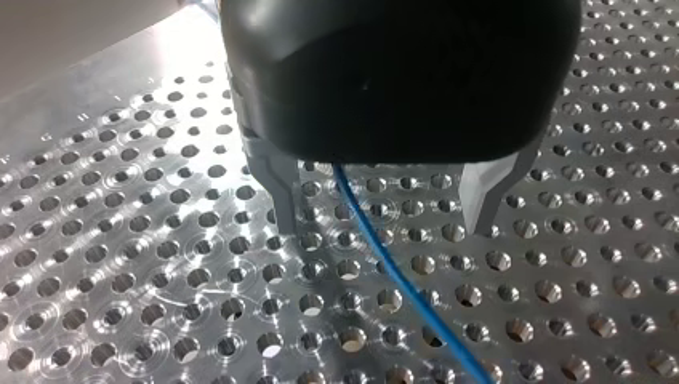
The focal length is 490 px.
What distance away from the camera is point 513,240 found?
190 mm

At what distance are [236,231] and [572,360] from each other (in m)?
0.132

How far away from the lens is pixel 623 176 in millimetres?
208

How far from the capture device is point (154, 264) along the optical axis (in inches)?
7.48

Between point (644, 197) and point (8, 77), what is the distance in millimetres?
330

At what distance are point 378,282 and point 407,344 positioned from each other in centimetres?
2.6

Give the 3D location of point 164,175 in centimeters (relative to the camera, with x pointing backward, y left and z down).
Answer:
(-22.1, 8.2, -1.4)

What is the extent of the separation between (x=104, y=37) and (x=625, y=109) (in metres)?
0.295

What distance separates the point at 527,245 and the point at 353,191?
0.241 ft

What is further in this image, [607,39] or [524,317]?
[607,39]

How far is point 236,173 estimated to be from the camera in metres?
0.220

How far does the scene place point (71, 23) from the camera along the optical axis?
312 millimetres

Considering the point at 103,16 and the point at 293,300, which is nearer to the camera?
the point at 293,300

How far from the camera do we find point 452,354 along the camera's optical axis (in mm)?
162

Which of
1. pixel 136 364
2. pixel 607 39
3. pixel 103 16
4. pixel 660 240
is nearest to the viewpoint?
pixel 136 364

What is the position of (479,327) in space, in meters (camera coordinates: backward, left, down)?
(-0.168, -0.046, 0.041)

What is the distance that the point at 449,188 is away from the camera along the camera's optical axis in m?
0.209

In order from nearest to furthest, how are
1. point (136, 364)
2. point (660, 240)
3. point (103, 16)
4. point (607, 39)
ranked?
1. point (136, 364)
2. point (660, 240)
3. point (607, 39)
4. point (103, 16)

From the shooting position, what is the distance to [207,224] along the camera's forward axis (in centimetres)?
20.4

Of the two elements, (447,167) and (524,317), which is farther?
(447,167)

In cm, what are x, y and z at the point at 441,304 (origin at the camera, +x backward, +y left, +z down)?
(-17.4, -3.4, 3.5)

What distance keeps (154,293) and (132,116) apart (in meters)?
0.110

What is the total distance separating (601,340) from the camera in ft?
0.535
